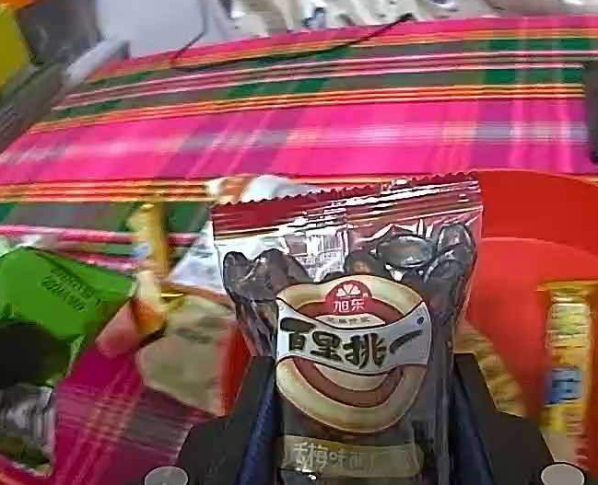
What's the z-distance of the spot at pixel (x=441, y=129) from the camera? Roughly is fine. Approximately 0.43 metres
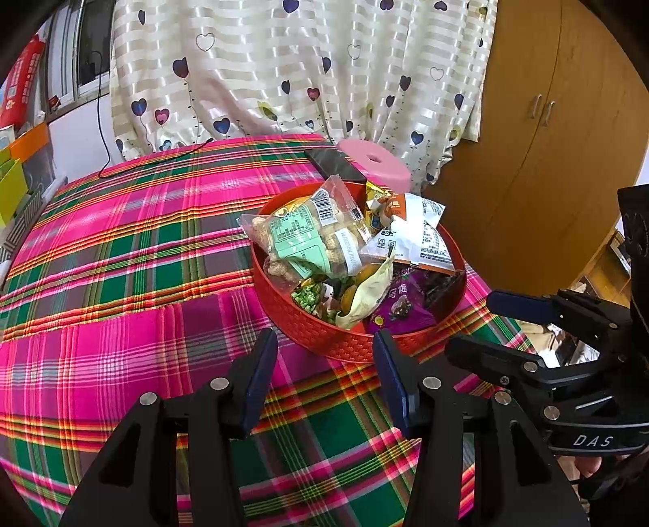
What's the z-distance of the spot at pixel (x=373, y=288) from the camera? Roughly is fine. Approximately 0.16 metres
